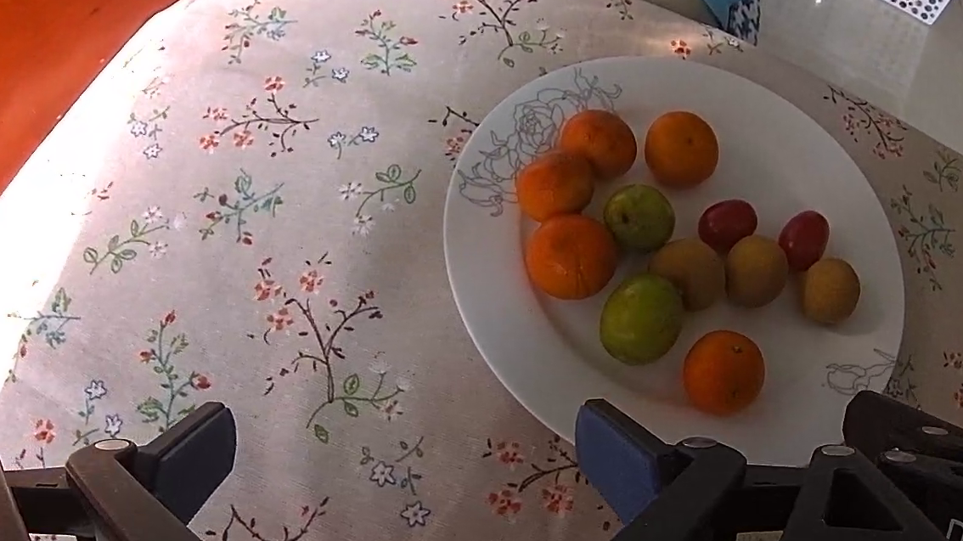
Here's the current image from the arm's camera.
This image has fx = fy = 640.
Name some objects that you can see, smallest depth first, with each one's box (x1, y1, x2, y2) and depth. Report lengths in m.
1. orange tangerine: [682, 330, 766, 415]; 0.196 m
2. green fruit: [600, 273, 684, 365]; 0.208 m
3. brown kiwi fruit: [801, 257, 861, 325]; 0.208 m
4. brown kiwi fruit: [726, 234, 789, 307]; 0.216 m
5. brown kiwi fruit: [648, 238, 726, 312]; 0.218 m
6. white plate: [444, 57, 904, 465]; 0.223 m
7. orange tangerine: [525, 215, 619, 300]; 0.224 m
8. green fruit: [603, 184, 675, 252]; 0.225 m
9. red date fruit: [778, 211, 830, 273]; 0.225 m
10. red date fruit: [698, 200, 758, 256]; 0.235 m
11. orange tangerine: [515, 150, 594, 223]; 0.236 m
12. orange tangerine: [558, 110, 638, 180]; 0.246 m
13. orange tangerine: [644, 111, 719, 189]; 0.246 m

